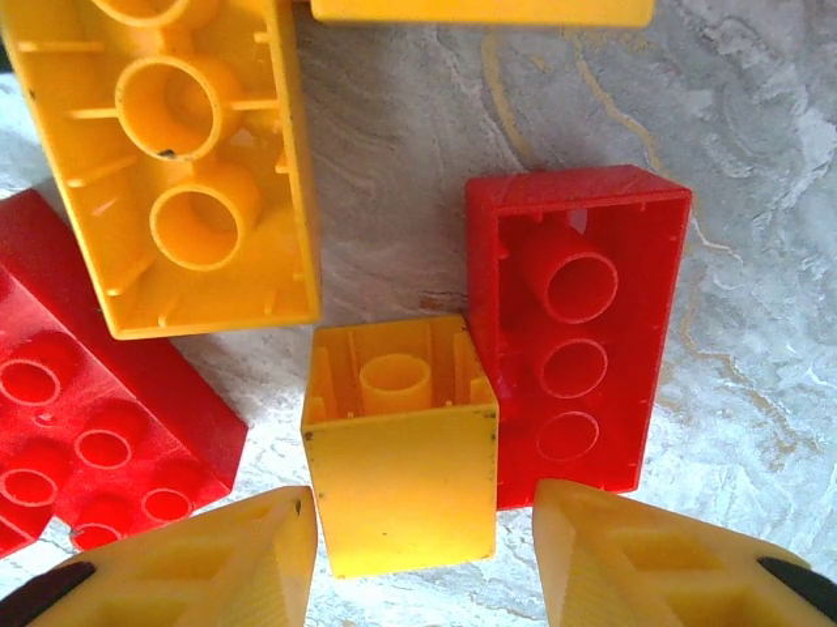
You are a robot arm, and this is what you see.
To place the red lego near (577, 248) at the small red plastic brick near (120, 440), the robot would have to move it horizontally to the left in the image.
Moving the yellow lego near (399, 414) over to the small red plastic brick near (120, 440) requires a horizontal shift in the frame to the left.
In this shot, the vertical image direction of the yellow lego near (399, 414) with respect to the red lego near (577, 248) is down.
